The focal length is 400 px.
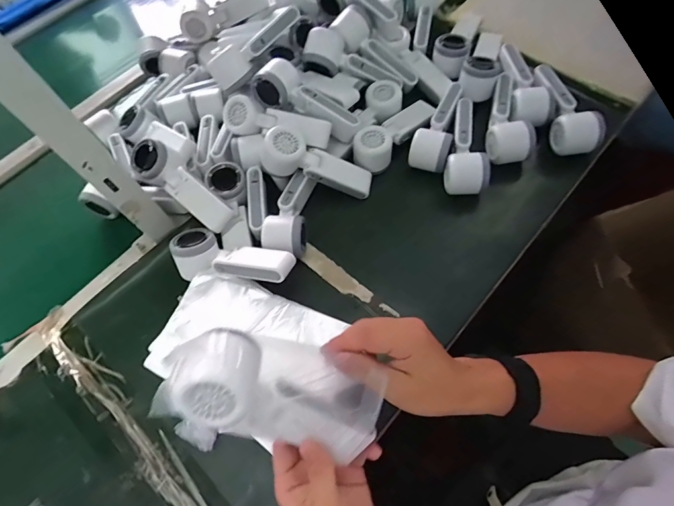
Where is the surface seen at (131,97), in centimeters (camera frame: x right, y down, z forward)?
(-38.3, -28.9, 74.1)

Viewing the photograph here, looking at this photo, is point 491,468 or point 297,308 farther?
point 491,468

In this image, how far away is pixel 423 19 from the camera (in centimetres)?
70.4

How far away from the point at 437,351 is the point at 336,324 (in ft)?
0.54

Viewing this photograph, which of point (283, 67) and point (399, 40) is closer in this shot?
point (283, 67)

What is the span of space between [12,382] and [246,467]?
338 mm

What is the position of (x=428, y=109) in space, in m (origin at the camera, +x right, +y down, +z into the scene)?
(0.150, -0.236, 0.655)

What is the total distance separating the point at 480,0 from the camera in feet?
2.33

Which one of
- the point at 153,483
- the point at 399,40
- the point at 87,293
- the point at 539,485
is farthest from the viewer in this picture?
the point at 399,40

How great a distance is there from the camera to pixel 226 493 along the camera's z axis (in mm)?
446

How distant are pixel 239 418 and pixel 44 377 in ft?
1.29

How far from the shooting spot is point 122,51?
121.5 cm

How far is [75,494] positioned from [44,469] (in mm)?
53

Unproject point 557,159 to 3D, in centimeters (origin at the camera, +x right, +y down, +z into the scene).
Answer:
(33.7, -14.3, 60.9)

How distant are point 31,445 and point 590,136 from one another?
32.93 inches

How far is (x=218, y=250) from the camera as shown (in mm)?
533

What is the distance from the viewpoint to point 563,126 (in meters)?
0.56

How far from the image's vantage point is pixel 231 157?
61.7 cm

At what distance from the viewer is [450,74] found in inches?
25.65

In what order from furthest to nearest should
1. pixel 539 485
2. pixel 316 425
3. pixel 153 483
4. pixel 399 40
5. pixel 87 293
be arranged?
pixel 399 40
pixel 87 293
pixel 539 485
pixel 153 483
pixel 316 425

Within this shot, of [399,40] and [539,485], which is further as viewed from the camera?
[399,40]

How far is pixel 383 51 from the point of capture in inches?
25.42

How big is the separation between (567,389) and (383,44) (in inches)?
21.93
